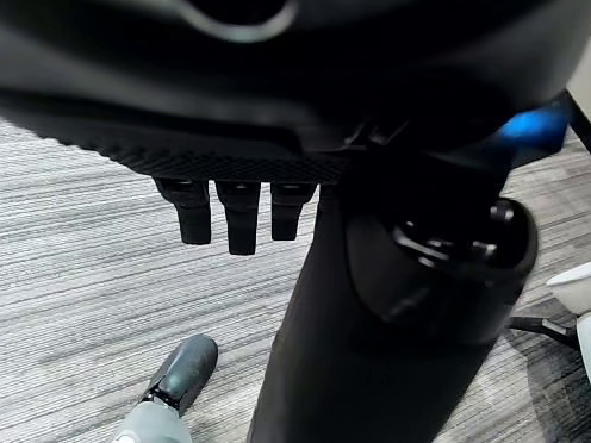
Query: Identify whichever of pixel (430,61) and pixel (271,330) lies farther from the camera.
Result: pixel (271,330)
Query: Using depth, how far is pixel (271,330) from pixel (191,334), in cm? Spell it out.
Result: thirteen centimetres
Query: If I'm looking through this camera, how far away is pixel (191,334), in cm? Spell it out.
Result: fifty-eight centimetres
